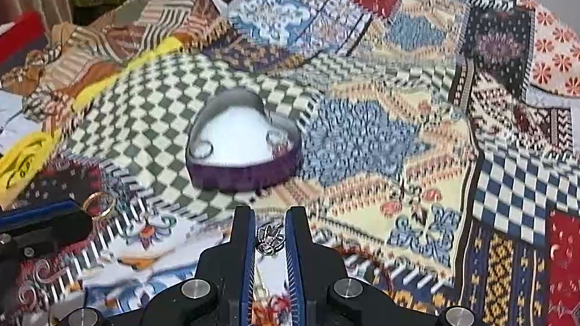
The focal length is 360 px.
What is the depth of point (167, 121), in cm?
37.1
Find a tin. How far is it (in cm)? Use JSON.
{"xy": [243, 176], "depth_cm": 30.2}
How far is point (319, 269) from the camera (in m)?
0.087
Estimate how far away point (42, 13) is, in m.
1.570
